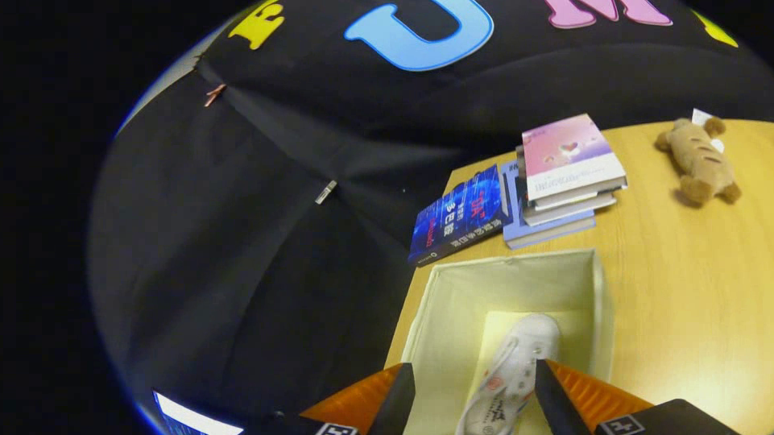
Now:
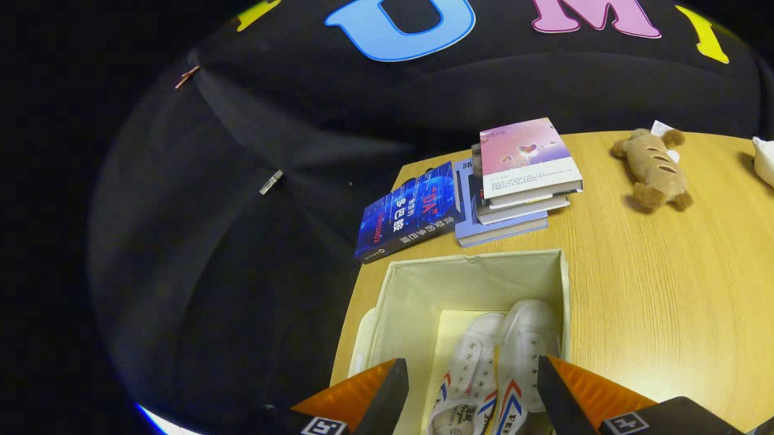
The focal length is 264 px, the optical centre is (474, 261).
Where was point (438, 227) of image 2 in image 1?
[486, 230]
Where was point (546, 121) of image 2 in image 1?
[585, 117]
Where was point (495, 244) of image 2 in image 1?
[543, 245]
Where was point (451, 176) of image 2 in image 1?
[497, 178]
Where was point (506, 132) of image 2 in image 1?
[547, 132]
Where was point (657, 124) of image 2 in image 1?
[697, 113]
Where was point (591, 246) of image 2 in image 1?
[640, 244]
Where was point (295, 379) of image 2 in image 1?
[348, 378]
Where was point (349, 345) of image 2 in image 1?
[400, 345]
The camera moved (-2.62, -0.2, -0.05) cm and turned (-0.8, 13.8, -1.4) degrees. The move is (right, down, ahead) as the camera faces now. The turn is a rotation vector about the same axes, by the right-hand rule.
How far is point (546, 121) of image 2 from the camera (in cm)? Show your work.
Same point in image 1: (585, 117)
Lens distortion: too large to triangulate
Estimated depth ≈ 48.6 cm
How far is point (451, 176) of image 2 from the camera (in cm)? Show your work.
Same point in image 1: (497, 178)
Lens distortion: too large to triangulate
Estimated depth ≈ 51.7 cm
